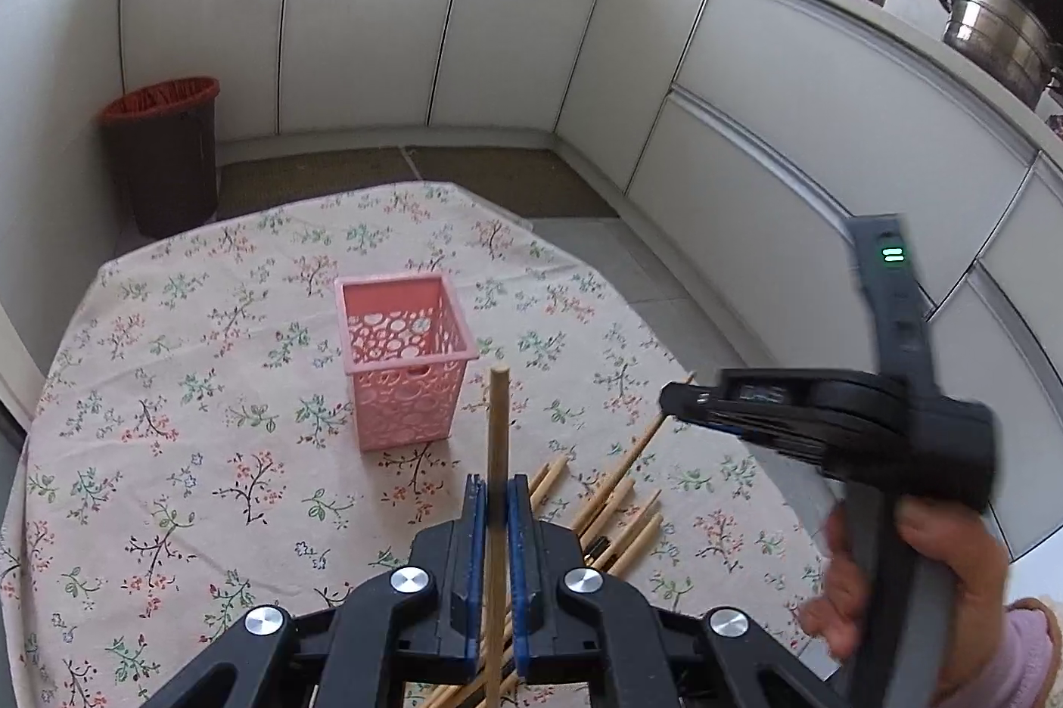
If the brown bin at (157, 131) were picked up and set down at the pink basket at (405, 336), which way would it have moved across the image: left or right?
Right.
Hey, can you tell me if the pink basket at (405, 336) is narrower than 0.04 metres? (Y/N)
N.
Down or up in the picture: which way must the pink basket at (405, 336) go to end up at the brown bin at (157, 131)?
Up.
The pink basket at (405, 336) is where the brown bin at (157, 131) needs to go. Does it have to move closer to the camera or farther from the camera?
Closer.
